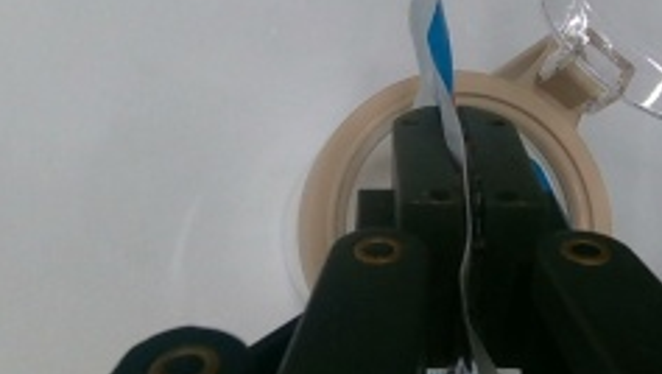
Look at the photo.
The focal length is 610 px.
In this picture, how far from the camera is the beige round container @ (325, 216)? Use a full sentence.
The distance between the lens and the beige round container @ (325, 216) is 14.0 cm.

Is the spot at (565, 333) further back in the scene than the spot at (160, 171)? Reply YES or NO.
NO

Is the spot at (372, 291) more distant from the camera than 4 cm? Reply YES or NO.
YES

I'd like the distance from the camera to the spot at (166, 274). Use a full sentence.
The spot at (166, 274) is at a depth of 22.5 cm.

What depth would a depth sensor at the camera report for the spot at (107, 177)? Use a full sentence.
Relative to the camera, the spot at (107, 177) sits at a depth of 22.6 cm.

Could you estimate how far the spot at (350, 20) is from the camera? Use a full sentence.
Seen from the camera, the spot at (350, 20) lies at a depth of 24.5 cm.

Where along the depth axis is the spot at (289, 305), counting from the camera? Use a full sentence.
Along the camera's viewing axis, the spot at (289, 305) is 22.9 cm out.

